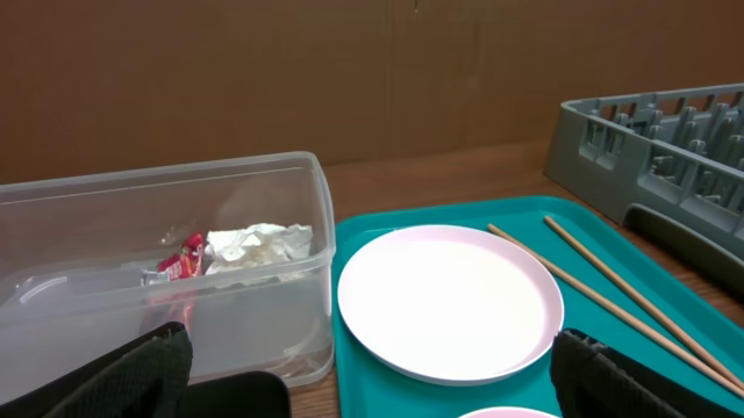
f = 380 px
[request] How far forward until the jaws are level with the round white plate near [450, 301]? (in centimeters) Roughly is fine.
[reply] 19cm
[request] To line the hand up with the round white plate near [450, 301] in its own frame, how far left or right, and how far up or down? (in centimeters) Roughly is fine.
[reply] right 7cm, then down 15cm
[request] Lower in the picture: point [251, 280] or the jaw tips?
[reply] the jaw tips
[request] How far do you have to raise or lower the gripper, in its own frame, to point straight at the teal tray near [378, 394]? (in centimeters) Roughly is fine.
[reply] down 16cm
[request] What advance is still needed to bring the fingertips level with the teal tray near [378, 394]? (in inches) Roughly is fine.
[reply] 4in
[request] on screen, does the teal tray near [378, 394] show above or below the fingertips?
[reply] below
